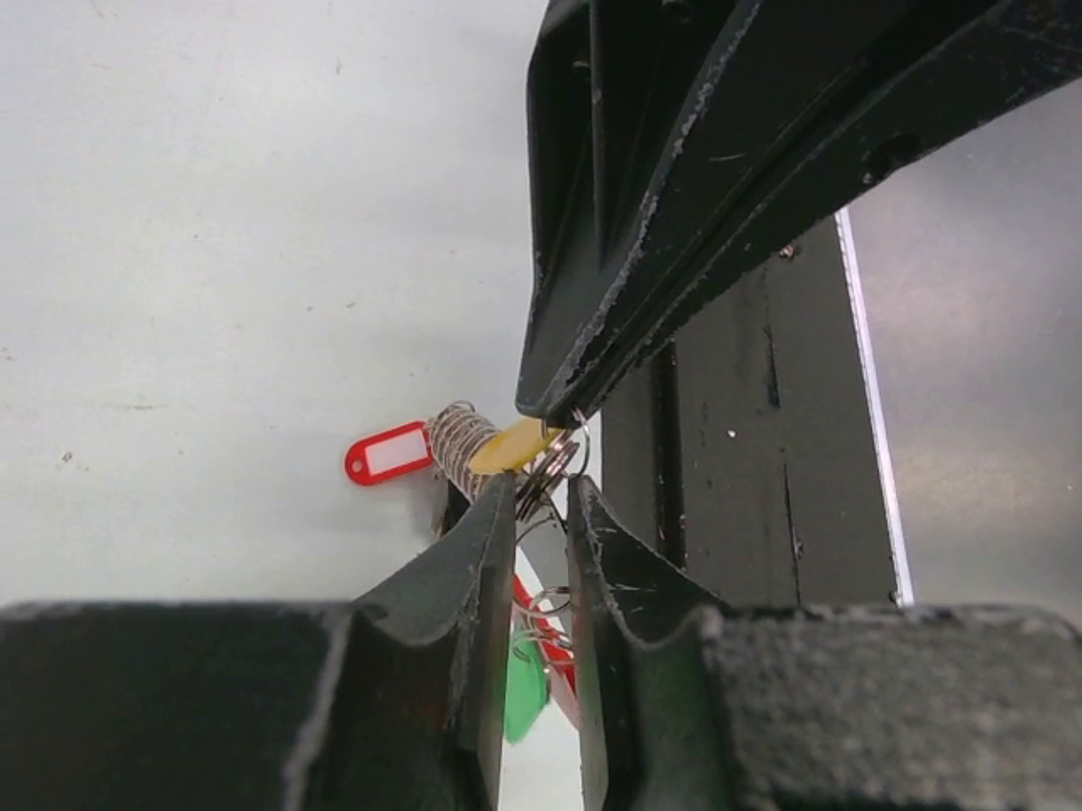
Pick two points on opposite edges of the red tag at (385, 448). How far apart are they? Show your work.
Physical span ~ 2.2 cm
Edges: (380, 433), (395, 476)
Span in pixels = sqrt((395 - 380)**2 + (476 - 433)**2) = 46 px
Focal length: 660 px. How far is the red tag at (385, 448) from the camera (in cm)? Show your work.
Distance = focal length * physical span / span in pixels = 660 * 2.2 / 46 = 31.6 cm
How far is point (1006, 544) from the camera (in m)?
0.370
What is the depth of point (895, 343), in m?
0.406
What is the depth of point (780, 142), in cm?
10.2
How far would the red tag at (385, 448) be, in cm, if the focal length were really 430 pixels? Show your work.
Distance = focal length * physical span / span in pixels = 430 * 2.2 / 46 = 20.6 cm
